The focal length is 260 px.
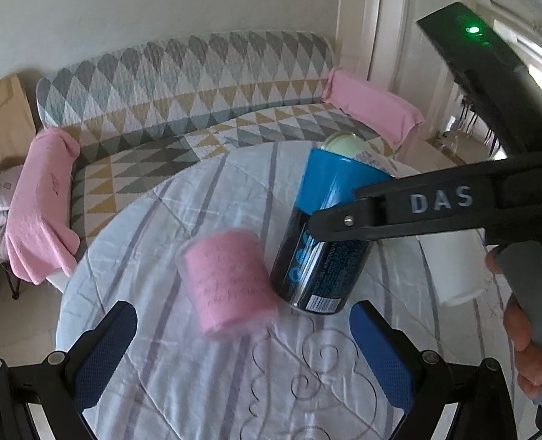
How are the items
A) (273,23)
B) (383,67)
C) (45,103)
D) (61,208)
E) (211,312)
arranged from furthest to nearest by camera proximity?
(383,67), (273,23), (45,103), (61,208), (211,312)

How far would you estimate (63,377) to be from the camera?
47mm

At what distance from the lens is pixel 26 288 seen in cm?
78.8

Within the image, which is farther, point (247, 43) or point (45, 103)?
point (247, 43)

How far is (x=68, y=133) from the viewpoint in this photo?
2.469 ft

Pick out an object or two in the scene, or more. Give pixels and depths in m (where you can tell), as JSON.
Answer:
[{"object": "pink-labelled glass", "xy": [226, 283]}, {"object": "patterned sofa", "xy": [184, 92], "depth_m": 0.980}]

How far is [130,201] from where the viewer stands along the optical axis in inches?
28.65

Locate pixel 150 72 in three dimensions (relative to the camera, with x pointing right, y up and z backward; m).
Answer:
(-0.483, 0.628, -0.862)

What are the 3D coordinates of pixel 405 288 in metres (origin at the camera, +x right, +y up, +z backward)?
(0.135, -0.066, -0.224)

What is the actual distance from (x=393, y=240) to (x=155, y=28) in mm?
1266

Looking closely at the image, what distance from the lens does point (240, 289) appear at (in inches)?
6.20

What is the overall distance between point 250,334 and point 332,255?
0.089 m

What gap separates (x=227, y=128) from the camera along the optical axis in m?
1.076

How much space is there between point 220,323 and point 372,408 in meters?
0.137

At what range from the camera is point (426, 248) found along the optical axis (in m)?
0.242

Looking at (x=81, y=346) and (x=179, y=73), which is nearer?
(x=81, y=346)

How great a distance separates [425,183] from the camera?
0.068 m

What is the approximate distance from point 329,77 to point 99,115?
1237mm
